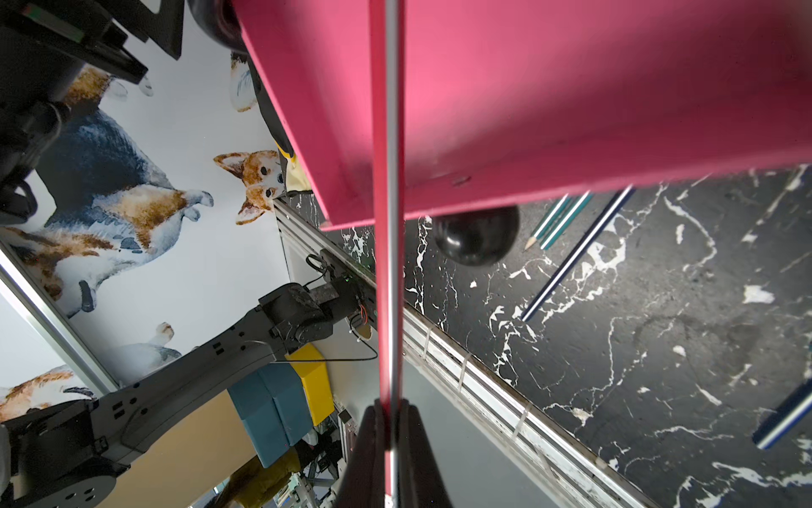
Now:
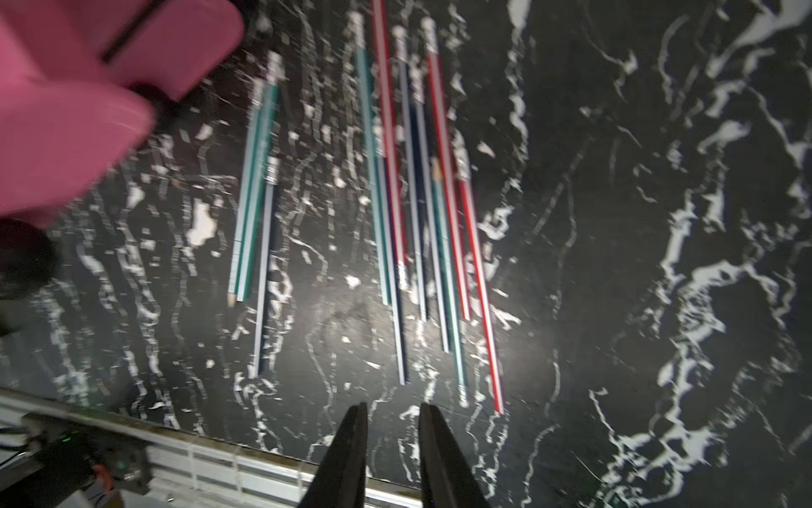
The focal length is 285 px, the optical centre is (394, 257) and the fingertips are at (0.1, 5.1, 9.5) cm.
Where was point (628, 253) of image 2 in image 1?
out of view
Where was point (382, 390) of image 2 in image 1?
[703, 426]
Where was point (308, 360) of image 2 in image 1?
[601, 339]
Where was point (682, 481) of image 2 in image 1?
out of view
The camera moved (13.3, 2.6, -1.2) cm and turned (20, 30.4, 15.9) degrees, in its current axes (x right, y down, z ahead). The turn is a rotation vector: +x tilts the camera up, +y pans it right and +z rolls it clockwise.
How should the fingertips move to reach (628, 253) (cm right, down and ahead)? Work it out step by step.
In image 1: out of view, so can't triangulate
Depth by eye: about 18.4 cm
Right of the camera = (x - centre x) * depth / focal length = (628 - 394) * 18.4 / 285 = 15.1 cm
Down from the camera = (y - centre y) * depth / focal length = (253 - 257) * 18.4 / 285 = -0.3 cm
Offset = (right, down, depth) - fingertips = (15.1, -0.3, 18.4) - (0.1, 5.1, 9.5) = (15.0, -5.4, 8.9) cm
Would closing now pinch that exact spot? no
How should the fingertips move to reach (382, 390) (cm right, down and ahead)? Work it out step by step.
In image 1: (703, 426)
Lens distortion: small
Corrected for the turn = (703, 426) rotated by (-20, -30.4, -15.9) degrees = (546, 429)
Disparity in x = 546 - 382 = 164 px
Pixels from centre = 546 - 394 = 152 px
Depth = (focal length * move right - pixels from centre * move ahead) / disparity = (285 * 13.3 - 152 * (-1.2)) / 164 = (3790.5 - (-182.4)) / 164 = 3972.9 / 164 = 24.2 cm
Right of the camera: about -1.0 cm
Down from the camera: about 10.6 cm
Offset = (right, down, depth) - fingertips = (-1.0, 10.6, 24.2) - (0.1, 5.1, 9.5) = (-1.1, 5.5, 14.7) cm
Would closing now pinch that exact spot? no
